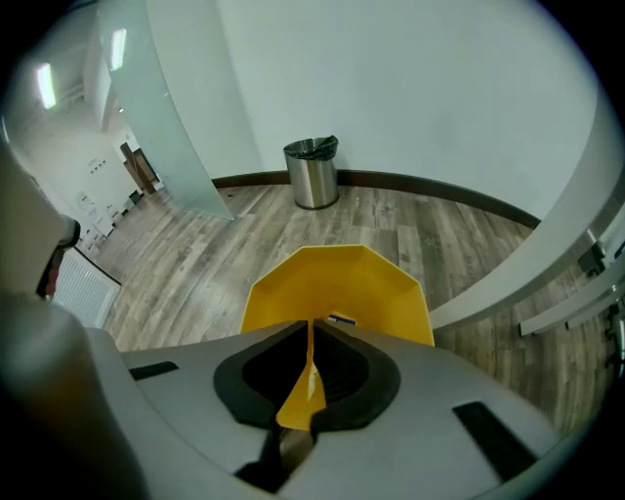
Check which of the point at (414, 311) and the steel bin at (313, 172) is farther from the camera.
the steel bin at (313, 172)
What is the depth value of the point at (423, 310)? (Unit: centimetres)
14.2 centimetres
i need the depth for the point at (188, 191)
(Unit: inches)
30.6 inches
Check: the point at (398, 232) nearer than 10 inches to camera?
nope
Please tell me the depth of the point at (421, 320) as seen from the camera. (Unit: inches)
5.6 inches
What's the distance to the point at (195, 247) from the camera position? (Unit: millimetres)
707 millimetres
